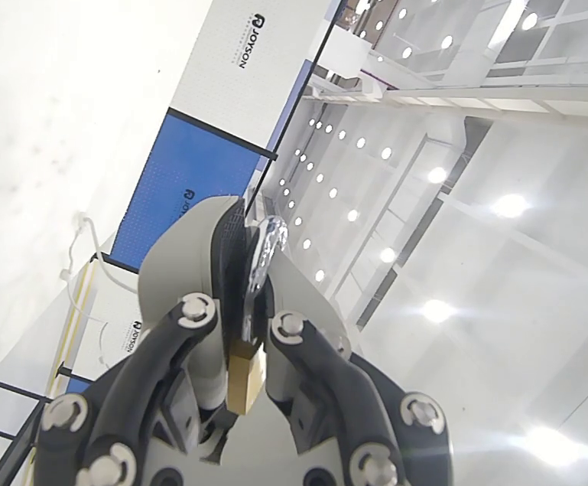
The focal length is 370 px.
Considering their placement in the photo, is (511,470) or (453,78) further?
(453,78)

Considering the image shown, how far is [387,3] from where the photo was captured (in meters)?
7.441

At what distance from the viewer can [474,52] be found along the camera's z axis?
5.361m

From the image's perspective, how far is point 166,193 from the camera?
9.728 feet

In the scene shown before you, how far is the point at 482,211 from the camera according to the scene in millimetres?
5148

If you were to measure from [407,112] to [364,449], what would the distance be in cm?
750.2

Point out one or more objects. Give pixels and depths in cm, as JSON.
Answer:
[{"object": "brass padlock", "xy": [245, 379], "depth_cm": 11.5}]

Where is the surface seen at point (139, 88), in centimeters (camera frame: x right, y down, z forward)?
(-15.0, -15.1, 33.7)

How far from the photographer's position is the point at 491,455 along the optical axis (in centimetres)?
426.6

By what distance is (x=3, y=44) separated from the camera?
12.3cm

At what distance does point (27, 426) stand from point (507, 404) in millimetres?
4615

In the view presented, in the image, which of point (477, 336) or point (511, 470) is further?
point (477, 336)

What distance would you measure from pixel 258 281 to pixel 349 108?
331.15 inches

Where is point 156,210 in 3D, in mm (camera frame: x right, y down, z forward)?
(-1170, -280, 3004)

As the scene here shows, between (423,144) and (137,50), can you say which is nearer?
(137,50)

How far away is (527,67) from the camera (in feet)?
15.608

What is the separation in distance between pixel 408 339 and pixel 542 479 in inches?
82.67

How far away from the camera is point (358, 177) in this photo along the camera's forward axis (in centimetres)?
731.5
